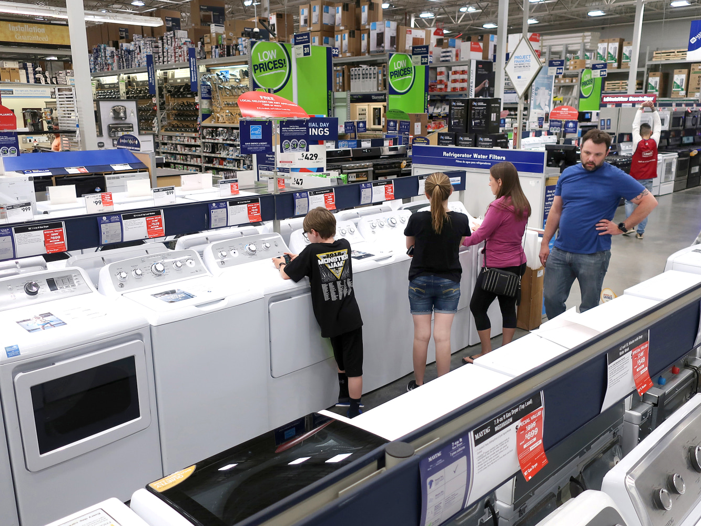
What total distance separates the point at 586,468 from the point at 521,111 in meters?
5.29

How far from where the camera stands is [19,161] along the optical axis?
299 inches

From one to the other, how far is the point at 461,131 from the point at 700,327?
5.74 m

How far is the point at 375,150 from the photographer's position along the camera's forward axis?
968 cm

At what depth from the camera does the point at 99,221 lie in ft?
10.3

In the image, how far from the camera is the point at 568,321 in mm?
1788

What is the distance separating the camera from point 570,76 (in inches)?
612

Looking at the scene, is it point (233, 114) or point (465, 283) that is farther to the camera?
point (233, 114)

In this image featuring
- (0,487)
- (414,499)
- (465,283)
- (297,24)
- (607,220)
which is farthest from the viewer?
(297,24)

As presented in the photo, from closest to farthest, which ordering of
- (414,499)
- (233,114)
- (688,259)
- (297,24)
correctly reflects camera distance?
(414,499)
(688,259)
(233,114)
(297,24)

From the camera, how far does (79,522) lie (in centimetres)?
103

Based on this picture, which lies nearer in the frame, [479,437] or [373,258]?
[479,437]

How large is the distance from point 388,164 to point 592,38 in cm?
1152

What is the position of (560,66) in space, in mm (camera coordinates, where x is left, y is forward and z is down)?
(-4000, 10756, -3755)

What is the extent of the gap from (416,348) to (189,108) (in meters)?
10.6

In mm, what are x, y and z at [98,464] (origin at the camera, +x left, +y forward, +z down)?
(1178, 2640, 939)

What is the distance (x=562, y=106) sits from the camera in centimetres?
1059

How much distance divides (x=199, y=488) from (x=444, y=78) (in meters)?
11.3

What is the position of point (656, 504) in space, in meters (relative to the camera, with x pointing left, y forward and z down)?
(-0.69, 1.28, 0.55)

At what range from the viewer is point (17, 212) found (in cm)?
482

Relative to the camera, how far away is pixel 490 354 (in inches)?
63.1

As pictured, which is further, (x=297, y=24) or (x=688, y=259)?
(x=297, y=24)

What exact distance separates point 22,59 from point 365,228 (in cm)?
1298
